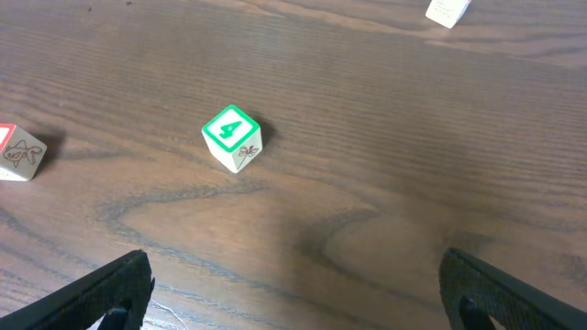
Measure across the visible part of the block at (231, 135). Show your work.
True size ≈ 4.0 cm
Endpoints: (215, 117), (253, 158)
Size in the image = √((253 − 215)² + (158 − 117)²) = 56 px
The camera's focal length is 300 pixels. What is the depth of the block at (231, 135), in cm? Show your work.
Depth = focal length × true size / size in the image = 300 × 4.0 / 56 = 21.4 cm
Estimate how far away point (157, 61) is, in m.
0.266
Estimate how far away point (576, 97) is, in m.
0.256
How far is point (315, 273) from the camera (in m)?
0.189
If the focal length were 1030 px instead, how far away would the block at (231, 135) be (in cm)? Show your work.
Depth = focal length × true size / size in the image = 1030 × 4.0 / 56 = 73.6 cm
